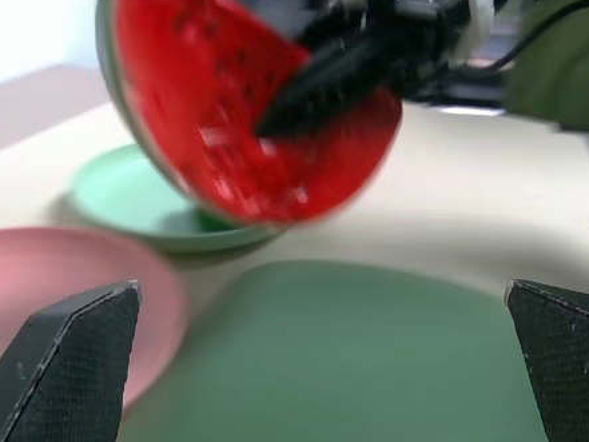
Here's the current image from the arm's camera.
Please tell me the depth of the spot at (516, 8) as seen from the camera. Answer in inches. A rough figure will do. Answer in a sentence. I'd estimate 10 inches.
Not the pixel distance, the real one: how far is the spot at (167, 331) from the spot at (474, 289), in inches? A rough figure will do. Tell me briefly. Just about 8 inches.
The spot at (334, 135) or the spot at (474, 289), which one's closer? Answer in a sentence. It looks like the spot at (334, 135) is nearer.
I want to know how far the spot at (516, 8) is from the spot at (334, 135). Answer in inches. A rough figure will do. Tell me briefly. Close to 4 inches.
What's the camera depth reading for the spot at (184, 68), in inches? A rough figure will do. Answer in a sentence. Its depth is about 8 inches.
